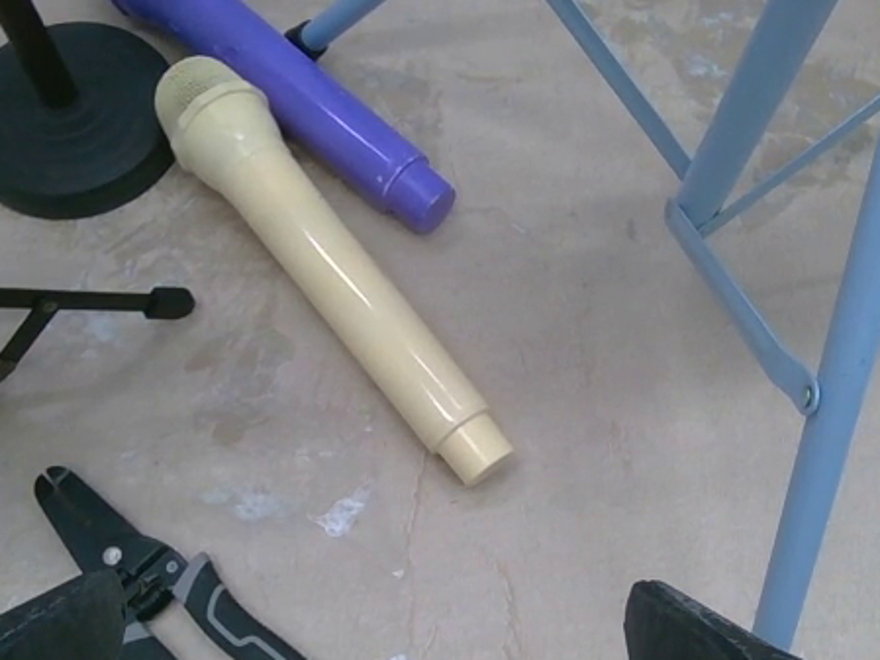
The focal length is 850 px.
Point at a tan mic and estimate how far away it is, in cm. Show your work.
Position in the image: (338, 275)
Endpoints: (170, 70), (505, 457)
Size in the image = √((505 − 170)² + (457 − 70)²) = 512 px
Actual size ≈ 22.9 cm
Distance = focal length × actual size / size in the image = 850 × 22.9 / 512 = 38.0 cm
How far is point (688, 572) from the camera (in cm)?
34.8
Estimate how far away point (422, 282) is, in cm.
39.3
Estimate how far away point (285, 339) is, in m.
0.383
